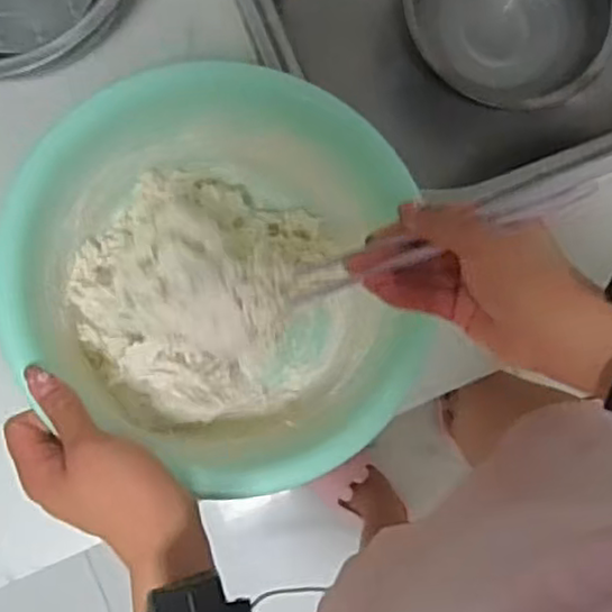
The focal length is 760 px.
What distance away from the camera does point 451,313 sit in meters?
0.421

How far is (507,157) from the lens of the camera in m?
0.819

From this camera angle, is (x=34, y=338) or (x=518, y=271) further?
(x=34, y=338)

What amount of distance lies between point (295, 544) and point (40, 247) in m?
0.921

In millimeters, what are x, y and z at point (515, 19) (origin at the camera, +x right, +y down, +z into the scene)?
(212, -288, 761)

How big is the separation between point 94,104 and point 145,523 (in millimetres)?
248

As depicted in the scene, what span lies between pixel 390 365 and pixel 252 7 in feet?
0.974

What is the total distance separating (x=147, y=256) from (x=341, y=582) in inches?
14.75

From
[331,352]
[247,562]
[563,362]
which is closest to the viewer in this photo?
[563,362]

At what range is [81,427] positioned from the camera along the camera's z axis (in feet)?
1.329

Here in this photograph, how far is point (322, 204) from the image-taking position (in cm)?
54.6

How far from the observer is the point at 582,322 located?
0.350m

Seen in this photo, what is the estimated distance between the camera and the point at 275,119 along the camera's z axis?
0.502 meters

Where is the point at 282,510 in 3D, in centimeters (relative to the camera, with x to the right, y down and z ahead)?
(-3.9, 34.2, 127.2)

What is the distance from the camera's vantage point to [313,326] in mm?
558

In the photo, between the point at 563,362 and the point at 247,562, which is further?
the point at 247,562

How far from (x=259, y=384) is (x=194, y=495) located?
128 mm

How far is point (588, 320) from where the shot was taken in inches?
13.69

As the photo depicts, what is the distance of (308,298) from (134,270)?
0.470 ft

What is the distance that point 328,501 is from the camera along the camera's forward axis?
1270mm

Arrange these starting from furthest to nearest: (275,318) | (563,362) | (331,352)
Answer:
(331,352) → (275,318) → (563,362)

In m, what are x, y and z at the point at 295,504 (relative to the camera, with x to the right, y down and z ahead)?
(-0.017, 0.333, 1.271)

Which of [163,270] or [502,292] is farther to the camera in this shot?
[163,270]
